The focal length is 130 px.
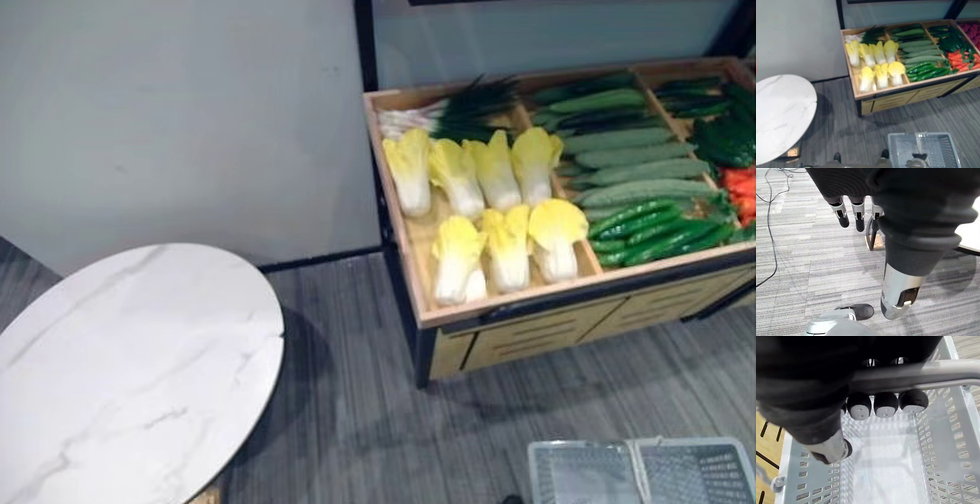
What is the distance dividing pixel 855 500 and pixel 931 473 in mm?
184

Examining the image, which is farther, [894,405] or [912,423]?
[912,423]

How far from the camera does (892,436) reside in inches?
14.13

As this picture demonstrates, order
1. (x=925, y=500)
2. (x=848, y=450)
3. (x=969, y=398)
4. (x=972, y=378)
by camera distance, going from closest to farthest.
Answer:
(x=972, y=378), (x=848, y=450), (x=969, y=398), (x=925, y=500)

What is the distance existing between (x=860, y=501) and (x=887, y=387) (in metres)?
0.319

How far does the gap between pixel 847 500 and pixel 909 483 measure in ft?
0.501

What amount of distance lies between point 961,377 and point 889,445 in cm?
29.3

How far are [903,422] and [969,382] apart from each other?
0.292 m

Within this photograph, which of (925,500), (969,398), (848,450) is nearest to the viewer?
(848,450)

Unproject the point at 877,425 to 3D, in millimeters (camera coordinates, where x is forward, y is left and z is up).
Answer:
(369, -26, -15)

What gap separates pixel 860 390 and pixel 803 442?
0.045 m

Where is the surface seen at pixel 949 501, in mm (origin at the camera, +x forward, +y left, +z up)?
(227, -135, -135)

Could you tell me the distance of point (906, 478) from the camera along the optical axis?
328 millimetres

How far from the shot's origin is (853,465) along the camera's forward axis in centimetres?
33.8

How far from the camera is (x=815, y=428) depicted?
0.211ft

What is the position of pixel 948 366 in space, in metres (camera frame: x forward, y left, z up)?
(0.072, -0.041, 0.027)

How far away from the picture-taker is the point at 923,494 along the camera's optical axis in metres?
0.314

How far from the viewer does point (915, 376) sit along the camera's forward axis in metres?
0.074

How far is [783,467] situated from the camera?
164 millimetres

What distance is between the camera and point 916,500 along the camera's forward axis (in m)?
0.310

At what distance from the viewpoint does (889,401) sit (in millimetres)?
83

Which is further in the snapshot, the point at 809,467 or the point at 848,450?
the point at 809,467

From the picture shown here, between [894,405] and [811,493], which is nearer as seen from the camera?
[894,405]
